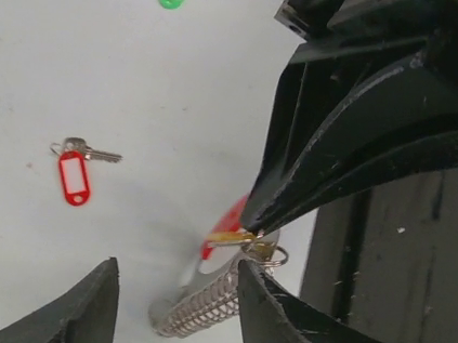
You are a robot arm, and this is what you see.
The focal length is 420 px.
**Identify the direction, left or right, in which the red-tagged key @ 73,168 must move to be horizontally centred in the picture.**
right

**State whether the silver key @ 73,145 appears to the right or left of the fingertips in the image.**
left

